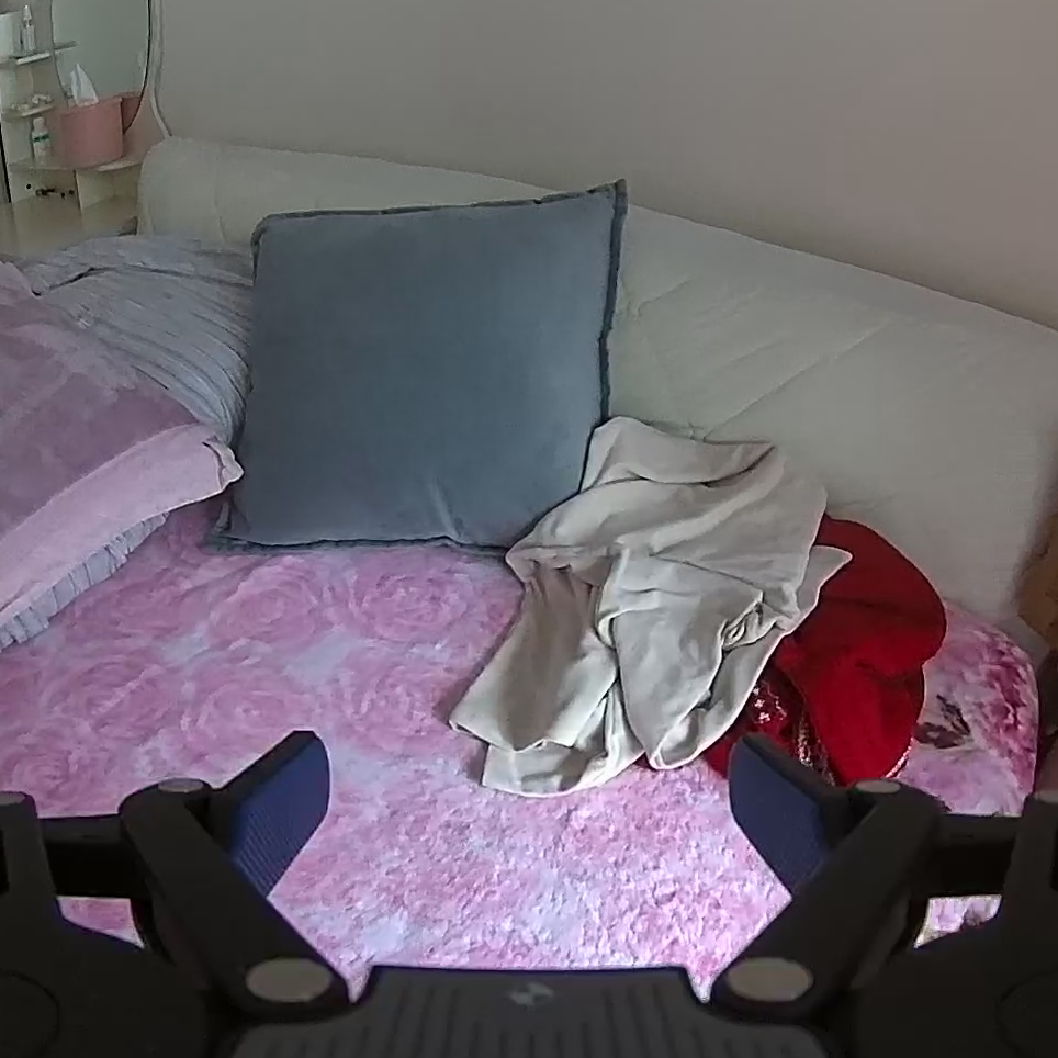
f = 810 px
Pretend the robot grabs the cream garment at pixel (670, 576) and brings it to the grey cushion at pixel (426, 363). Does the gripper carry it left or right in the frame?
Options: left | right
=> left
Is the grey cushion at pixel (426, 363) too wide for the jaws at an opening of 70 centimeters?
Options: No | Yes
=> No
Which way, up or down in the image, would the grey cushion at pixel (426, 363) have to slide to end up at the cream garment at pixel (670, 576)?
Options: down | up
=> down
